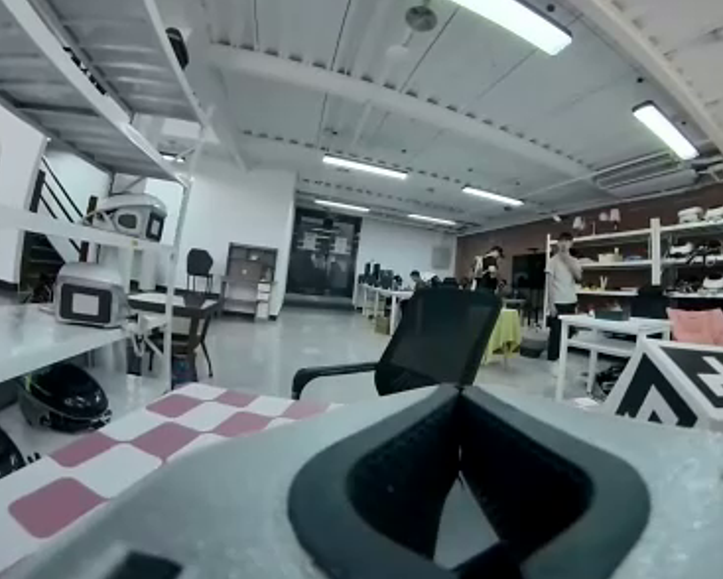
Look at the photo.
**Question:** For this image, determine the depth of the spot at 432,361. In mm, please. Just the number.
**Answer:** 1030

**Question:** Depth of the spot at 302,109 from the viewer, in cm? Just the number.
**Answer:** 338.4

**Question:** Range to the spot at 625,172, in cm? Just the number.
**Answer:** 278.3

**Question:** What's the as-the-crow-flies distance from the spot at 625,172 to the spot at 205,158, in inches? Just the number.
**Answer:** 272.5

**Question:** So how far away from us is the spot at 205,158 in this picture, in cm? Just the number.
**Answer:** 514.6

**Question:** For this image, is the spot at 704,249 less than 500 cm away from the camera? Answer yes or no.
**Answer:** yes

